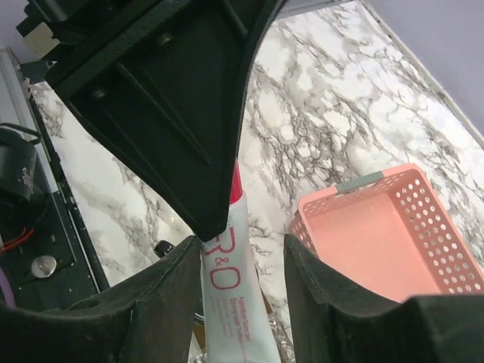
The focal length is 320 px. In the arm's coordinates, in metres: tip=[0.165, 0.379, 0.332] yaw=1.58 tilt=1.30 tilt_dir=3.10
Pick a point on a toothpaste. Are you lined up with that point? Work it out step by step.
Toothpaste: at (241, 350)
Going straight down, the gripper lands at: (240, 244)
Gap right in the picture ≈ 0.010 m
Gap up in the picture ≈ -0.046 m
Picture right, in the arm's axes = (cos(yaw), sin(yaw)) = (cos(1.58), sin(1.58)) = (-0.009, 1.000)
Picture up, in the arm's axes = (-sin(yaw), cos(yaw)) = (-1.000, -0.009)
Move = gap right × picture right + gap up × picture up = 0.010 × (-0.009, 1.000) + (-0.046) × (-1.000, -0.009) = (0.046, 0.010) m
Target = tip + move = (0.165, 0.379) + (0.046, 0.010) = (0.211, 0.389) m
Length of the move = √(0.046² + 0.010²) = 0.047 m
Lined up (within 0.02 m)? 0.047 ≥ 0.02, so no
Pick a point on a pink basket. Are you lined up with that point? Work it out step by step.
Pink basket: at (386, 234)
Going straight down, the gripper lands at: (240, 244)
Gap right in the picture ≈ 0.278 m
Gap up in the picture ≈ 0.119 m
Picture right, in the arm's axes = (cos(yaw), sin(yaw)) = (cos(1.58), sin(1.58)) = (-0.009, 1.000)
Picture up, in the arm's axes = (-sin(yaw), cos(yaw)) = (-1.000, -0.009)
Move = gap right × picture right + gap up × picture up = 0.278 × (-0.009, 1.000) + 0.119 × (-1.000, -0.009) = (-0.122, 0.277) m
Target = tip + move = (0.165, 0.379) + (-0.122, 0.277) = (0.043, 0.656) m
Length of the move = √((-0.122)² + 0.277²) = 0.303 m
Lined up (within 0.02 m)? 0.303 ≥ 0.02, so no
